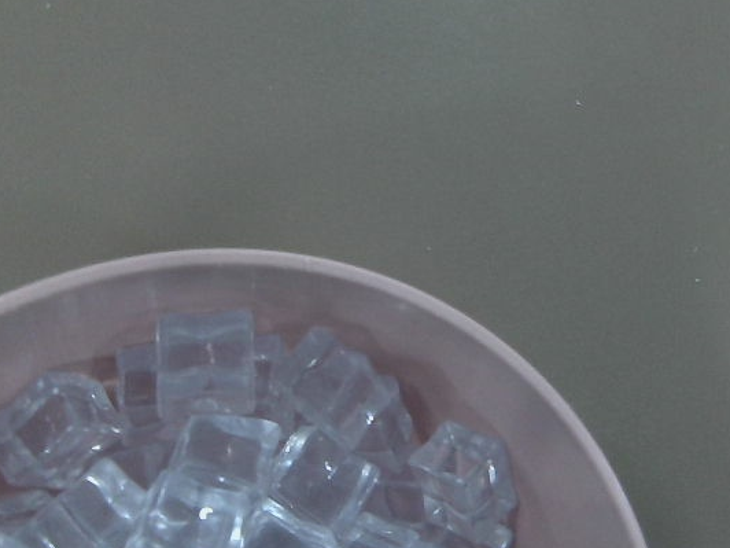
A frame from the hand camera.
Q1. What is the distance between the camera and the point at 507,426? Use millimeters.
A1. 175 millimeters

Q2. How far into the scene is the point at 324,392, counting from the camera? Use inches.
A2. 6.9 inches

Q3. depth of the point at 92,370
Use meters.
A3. 0.170 meters

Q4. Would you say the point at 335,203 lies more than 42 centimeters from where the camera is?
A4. no

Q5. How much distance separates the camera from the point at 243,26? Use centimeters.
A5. 24.1 centimeters

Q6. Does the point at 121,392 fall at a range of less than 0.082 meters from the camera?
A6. no

